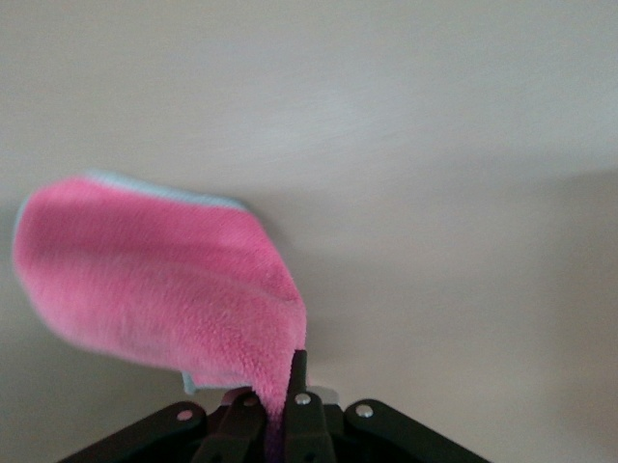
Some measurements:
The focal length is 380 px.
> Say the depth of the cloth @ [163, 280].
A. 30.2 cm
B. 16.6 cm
B
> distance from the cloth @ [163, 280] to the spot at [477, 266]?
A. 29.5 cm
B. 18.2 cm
B
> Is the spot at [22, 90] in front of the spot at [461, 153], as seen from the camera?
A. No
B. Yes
B
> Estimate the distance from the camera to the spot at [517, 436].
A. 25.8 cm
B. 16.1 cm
A
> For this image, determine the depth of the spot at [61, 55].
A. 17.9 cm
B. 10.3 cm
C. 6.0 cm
A
